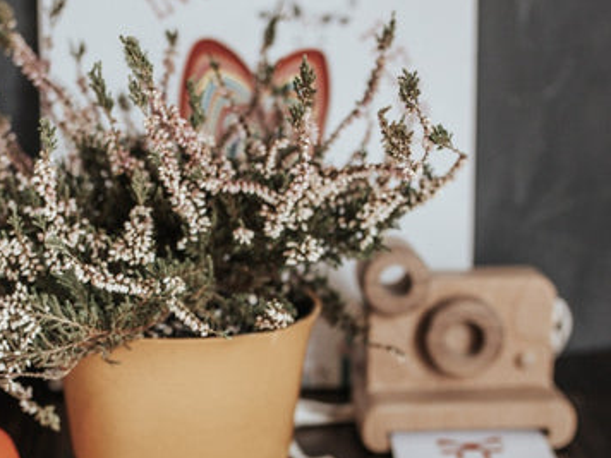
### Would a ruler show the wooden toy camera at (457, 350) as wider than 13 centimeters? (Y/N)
N.

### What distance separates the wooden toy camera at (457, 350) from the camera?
Estimated at 84 centimeters.

